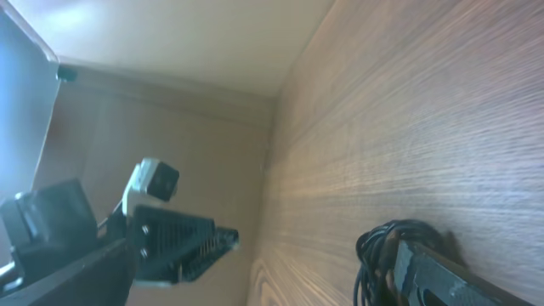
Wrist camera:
[request] Depth reading at pixel (222, 36)? Roughly is fine.
[reply] 712 millimeters, roughly.
[request] Is it the case that pixel (269, 99) lies farther from the camera than pixel (372, 65)? Reply YES or NO.
[reply] YES
[request] Okay, pixel (192, 201) versus pixel (473, 212): which one's closer to the camera?
[reply] Pixel (473, 212) is nearer.
